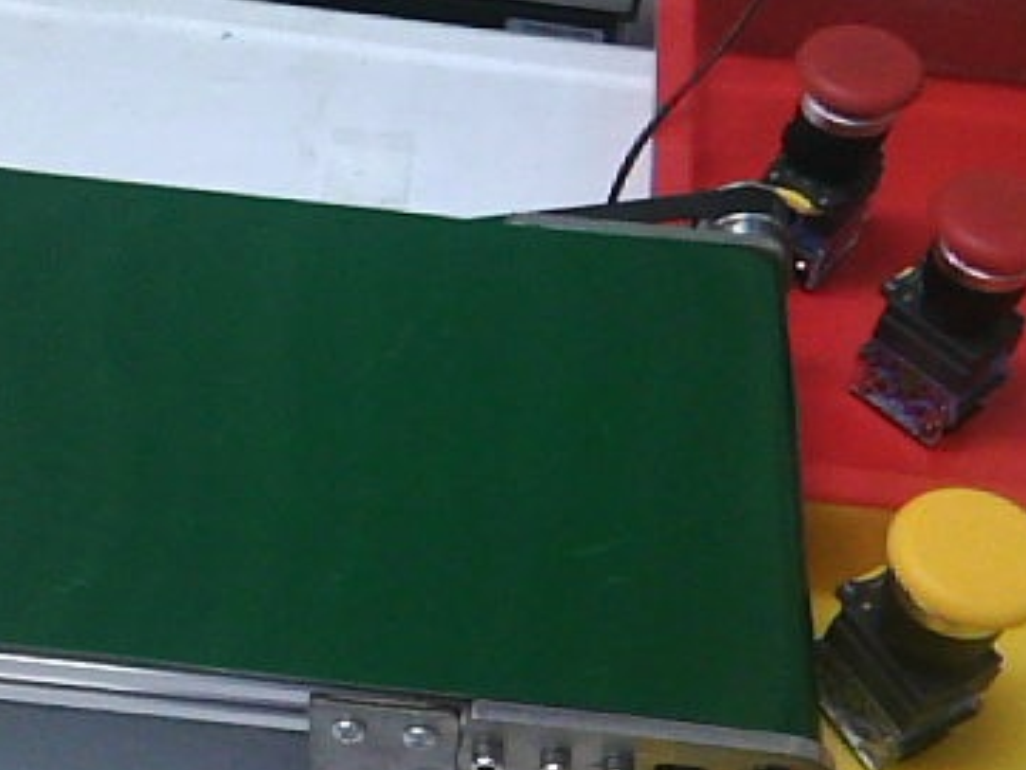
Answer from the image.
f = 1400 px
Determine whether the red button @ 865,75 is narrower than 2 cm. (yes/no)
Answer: No.
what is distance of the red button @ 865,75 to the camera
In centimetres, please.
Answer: 41.4
